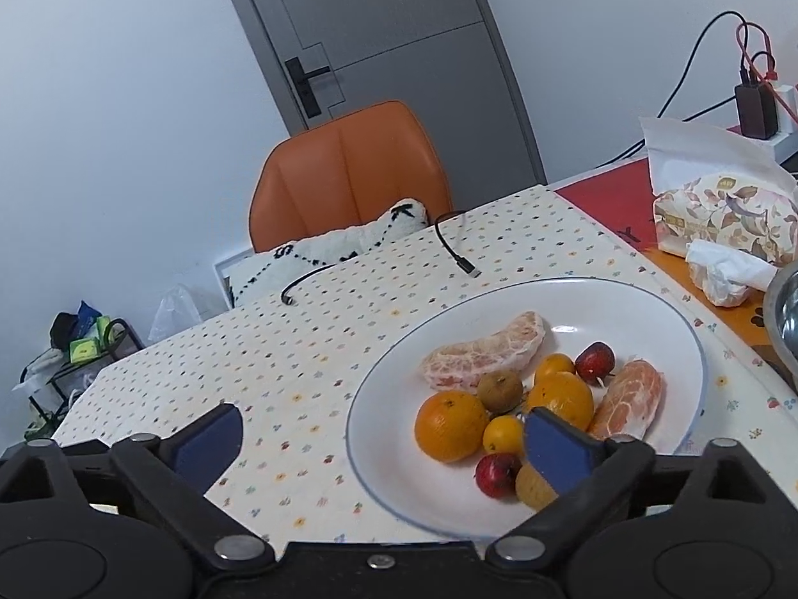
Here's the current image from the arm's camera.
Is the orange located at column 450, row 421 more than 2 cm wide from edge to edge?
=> Yes
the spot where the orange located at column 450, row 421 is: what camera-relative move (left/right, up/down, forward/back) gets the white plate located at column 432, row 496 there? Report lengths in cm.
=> 1.0 cm right, 4.0 cm up and 1.1 cm forward
